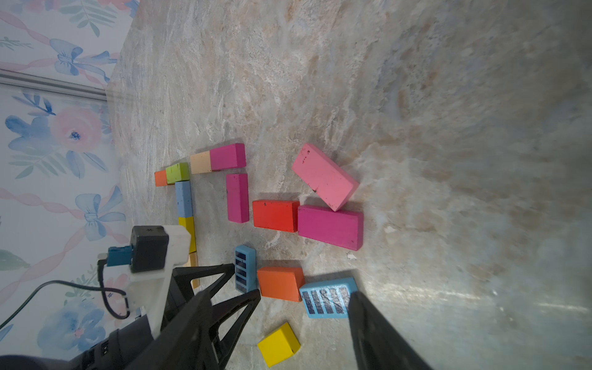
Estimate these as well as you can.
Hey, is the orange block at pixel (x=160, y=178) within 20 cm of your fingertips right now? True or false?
False.

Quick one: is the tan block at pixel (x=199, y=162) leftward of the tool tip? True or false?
True.

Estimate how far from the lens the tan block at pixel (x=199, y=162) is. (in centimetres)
Approximately 32.4 cm.

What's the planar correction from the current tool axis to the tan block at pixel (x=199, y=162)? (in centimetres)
13.2 cm to the left and 2.7 cm down.

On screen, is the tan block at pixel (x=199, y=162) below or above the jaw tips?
Above.

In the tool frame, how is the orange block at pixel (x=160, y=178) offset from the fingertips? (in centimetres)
25.4 cm to the left, 9.1 cm down and 32.3 cm forward.

